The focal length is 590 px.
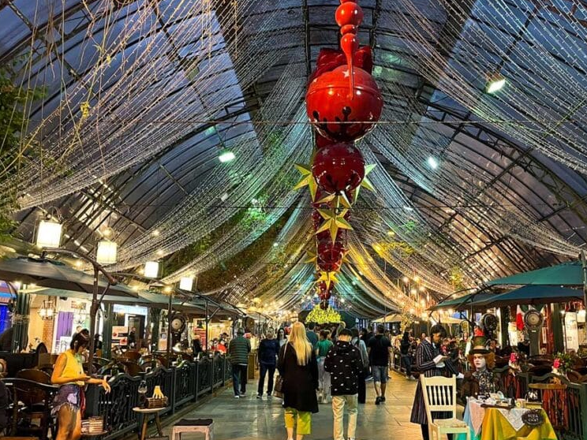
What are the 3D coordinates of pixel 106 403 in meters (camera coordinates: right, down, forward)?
(-2.04, 2.01, 6.66)

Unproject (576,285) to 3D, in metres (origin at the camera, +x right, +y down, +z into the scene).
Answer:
(3.41, 0.79, 6.99)

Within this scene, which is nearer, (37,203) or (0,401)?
(0,401)

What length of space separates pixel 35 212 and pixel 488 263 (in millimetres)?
15955

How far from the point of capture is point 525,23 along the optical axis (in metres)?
8.18

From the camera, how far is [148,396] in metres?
7.95

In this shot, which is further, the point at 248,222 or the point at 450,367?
the point at 248,222

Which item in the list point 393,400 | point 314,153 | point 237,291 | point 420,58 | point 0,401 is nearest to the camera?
point 314,153

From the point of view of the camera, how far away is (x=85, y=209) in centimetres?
1499

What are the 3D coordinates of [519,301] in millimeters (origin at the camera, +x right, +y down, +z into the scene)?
(4176, 1508, 10751)

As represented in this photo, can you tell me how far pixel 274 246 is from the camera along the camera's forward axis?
18.7 metres

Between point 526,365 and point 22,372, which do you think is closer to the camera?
point 22,372

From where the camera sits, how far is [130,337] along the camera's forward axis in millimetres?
19514

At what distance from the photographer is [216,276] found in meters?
20.7

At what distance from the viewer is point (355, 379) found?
6.72 meters

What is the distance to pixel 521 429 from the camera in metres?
5.65

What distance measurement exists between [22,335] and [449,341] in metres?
10.2

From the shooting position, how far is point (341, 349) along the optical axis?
22.8 ft

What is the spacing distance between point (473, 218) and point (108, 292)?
1162 cm

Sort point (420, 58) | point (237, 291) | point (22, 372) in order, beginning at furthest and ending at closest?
1. point (237, 291)
2. point (420, 58)
3. point (22, 372)

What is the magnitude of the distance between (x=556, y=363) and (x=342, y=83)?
5691 millimetres

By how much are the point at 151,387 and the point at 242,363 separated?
15.7ft

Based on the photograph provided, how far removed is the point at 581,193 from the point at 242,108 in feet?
29.0
